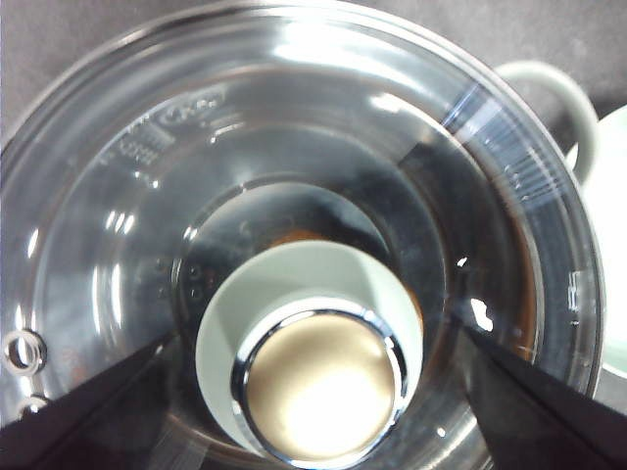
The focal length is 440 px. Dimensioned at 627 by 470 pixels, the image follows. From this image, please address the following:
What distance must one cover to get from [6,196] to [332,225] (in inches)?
6.34

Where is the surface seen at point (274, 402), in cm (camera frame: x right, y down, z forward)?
(-1.3, 4.3, 11.3)

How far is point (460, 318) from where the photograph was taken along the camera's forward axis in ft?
0.853

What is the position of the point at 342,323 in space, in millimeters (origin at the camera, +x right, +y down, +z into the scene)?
(4, 23, 114)

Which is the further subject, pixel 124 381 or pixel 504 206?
pixel 504 206

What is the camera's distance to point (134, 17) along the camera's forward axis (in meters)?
0.288

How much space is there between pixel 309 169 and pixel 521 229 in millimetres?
119

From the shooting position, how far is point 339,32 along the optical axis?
164 millimetres

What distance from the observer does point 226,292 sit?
135 millimetres

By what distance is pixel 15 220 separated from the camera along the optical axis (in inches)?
6.24

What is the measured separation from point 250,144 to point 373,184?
0.241 feet

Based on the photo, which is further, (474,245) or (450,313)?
(450,313)

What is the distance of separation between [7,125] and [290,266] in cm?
25.8

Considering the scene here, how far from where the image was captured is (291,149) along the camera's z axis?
24.7 centimetres

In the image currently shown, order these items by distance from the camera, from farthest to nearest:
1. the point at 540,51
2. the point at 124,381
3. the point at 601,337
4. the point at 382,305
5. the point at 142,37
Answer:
1. the point at 540,51
2. the point at 601,337
3. the point at 142,37
4. the point at 382,305
5. the point at 124,381

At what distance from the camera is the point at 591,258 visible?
0.182 metres

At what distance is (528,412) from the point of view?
0.293ft

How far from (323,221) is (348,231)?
0.016 metres

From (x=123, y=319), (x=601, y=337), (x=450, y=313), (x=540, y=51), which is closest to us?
(x=601, y=337)

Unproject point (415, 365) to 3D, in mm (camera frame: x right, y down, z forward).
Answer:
(28, 42, 142)

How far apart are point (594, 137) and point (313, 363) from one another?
164 millimetres

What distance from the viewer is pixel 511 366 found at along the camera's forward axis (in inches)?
3.95

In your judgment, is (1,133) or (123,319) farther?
(1,133)
